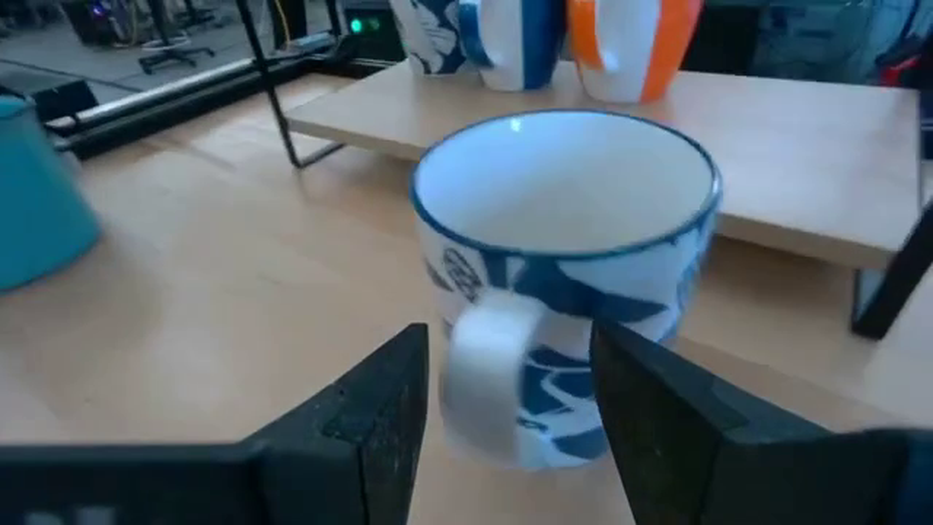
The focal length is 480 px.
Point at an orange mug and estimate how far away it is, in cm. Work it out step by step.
Location: (630, 34)
Endpoints: (573, 51), (684, 51)
Span in the image = 684 - 573 = 111 px
True span ≈ 7.1 cm
Distance from the camera = focal length × true span / span in the image = 480 × 7.1 / 111 = 30.7 cm
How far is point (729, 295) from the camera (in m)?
0.238
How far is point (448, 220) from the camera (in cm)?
13.8
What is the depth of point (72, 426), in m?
0.211
